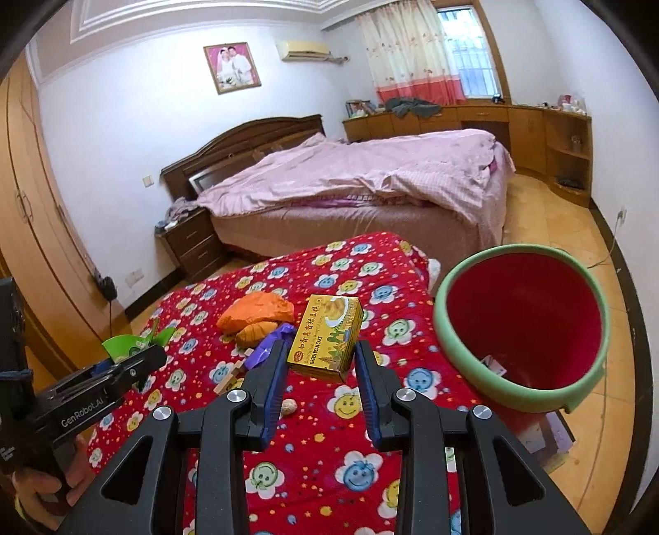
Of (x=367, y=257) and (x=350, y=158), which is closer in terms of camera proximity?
(x=367, y=257)

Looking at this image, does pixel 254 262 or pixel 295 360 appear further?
pixel 254 262

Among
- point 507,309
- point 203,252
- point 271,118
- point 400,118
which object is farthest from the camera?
point 400,118

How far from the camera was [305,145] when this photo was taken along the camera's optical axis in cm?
252.6

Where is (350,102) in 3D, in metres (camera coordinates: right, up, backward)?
(0.394, 2.664, -3.086)

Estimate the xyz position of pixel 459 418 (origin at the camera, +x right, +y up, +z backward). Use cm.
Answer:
(4.4, -4.5, -6.6)

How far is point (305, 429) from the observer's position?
21.3cm

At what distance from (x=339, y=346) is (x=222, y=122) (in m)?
2.677

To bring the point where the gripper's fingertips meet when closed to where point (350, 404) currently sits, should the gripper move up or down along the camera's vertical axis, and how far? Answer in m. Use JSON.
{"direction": "down", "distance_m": 0.082}

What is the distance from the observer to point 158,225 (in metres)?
1.760

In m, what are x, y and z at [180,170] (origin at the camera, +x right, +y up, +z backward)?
(-1.256, 0.978, -1.830)

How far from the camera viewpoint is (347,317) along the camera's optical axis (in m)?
0.120

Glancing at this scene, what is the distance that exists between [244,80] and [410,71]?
2.087 meters

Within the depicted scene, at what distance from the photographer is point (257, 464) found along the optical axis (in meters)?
0.190

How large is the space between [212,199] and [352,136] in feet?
7.887

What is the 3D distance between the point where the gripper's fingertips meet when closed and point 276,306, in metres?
0.241

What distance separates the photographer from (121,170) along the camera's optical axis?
1.460 meters

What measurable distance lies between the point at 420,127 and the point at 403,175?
2.480 m

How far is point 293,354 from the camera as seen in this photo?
0.370 ft

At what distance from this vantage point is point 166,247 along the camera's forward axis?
1.792 m

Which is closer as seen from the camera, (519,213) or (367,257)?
(367,257)

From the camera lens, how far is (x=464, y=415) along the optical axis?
0.220 ft

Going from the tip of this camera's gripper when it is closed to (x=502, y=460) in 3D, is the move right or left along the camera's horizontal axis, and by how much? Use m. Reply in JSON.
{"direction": "right", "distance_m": 0.050}

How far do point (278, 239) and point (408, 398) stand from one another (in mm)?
1360

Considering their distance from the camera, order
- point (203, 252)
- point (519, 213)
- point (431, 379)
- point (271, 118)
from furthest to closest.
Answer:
point (271, 118), point (203, 252), point (519, 213), point (431, 379)

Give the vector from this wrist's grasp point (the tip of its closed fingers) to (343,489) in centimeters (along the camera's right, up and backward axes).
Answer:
(1.5, -13.2, -2.7)

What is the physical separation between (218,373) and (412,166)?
88.7 cm
